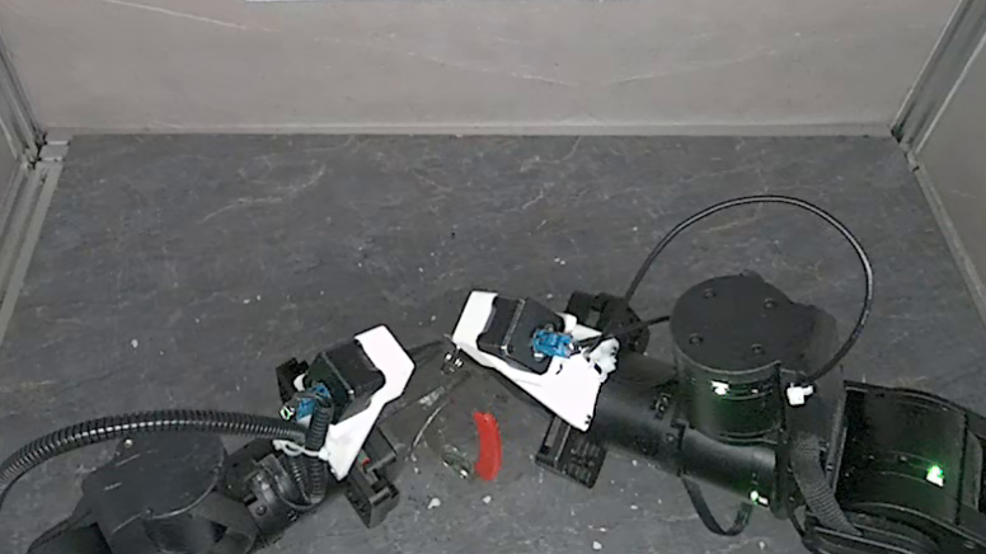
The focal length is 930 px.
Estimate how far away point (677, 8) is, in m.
1.12
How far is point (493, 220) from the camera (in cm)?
114.6
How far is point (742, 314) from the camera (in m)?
0.42
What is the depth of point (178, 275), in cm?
108.8
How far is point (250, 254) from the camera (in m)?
1.11
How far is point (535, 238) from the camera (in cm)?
112.9
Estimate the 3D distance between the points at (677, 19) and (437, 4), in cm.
29.4
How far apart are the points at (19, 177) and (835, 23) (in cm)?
107.1
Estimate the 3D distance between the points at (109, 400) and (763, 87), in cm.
88.8
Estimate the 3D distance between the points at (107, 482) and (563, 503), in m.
0.56
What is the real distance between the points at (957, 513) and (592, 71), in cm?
83.9
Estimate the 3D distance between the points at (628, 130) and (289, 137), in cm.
45.5
